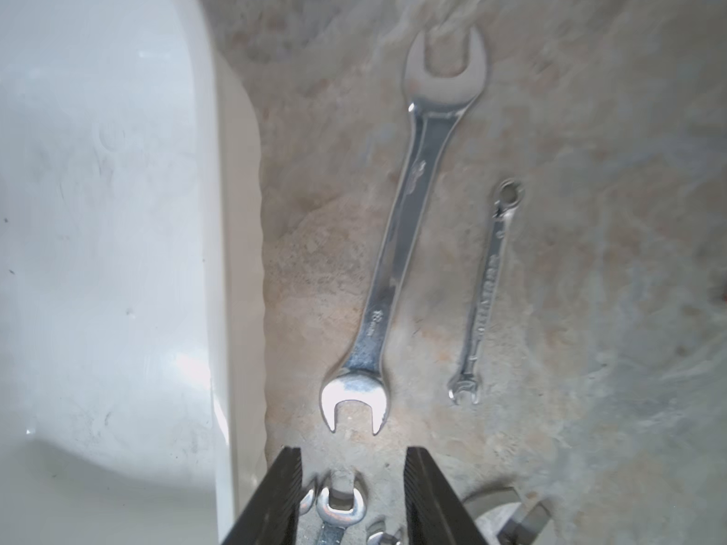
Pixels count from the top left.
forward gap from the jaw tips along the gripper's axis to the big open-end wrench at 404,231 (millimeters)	79
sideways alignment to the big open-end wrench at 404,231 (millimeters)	right 21
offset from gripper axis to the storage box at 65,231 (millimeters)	left 152, up 36
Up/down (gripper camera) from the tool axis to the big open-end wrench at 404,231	up
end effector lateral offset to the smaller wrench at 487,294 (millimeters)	right 61
